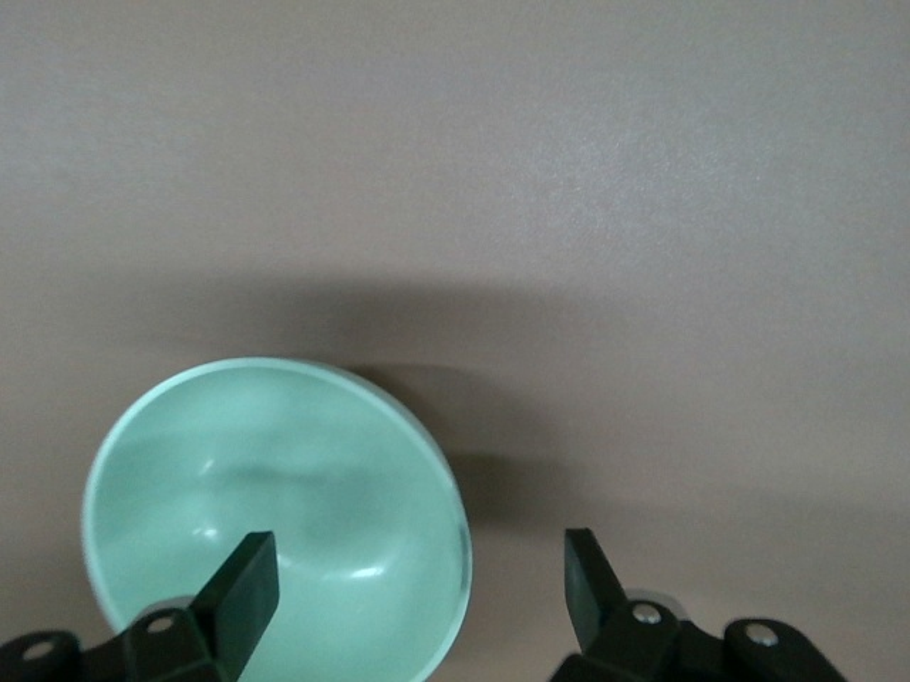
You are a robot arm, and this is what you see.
The green bowl located at [277, 519] lies roughly 9.7 centimeters from the fingertips.
